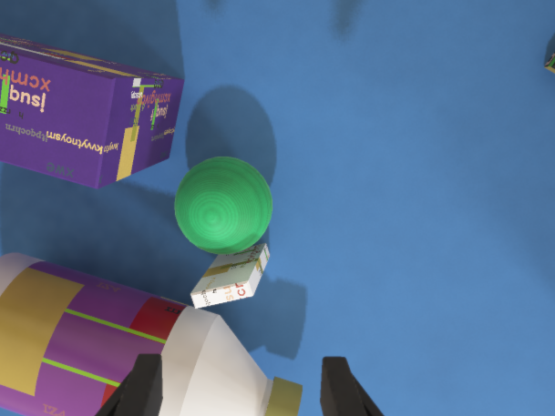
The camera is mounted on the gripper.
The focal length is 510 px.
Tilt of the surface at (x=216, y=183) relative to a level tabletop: 37°
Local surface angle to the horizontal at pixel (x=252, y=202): 50°
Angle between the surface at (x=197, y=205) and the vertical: 68°
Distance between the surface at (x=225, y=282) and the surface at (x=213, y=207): 3.1 cm
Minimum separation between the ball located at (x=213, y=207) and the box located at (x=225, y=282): 0.5 cm
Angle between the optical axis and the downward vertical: 15°
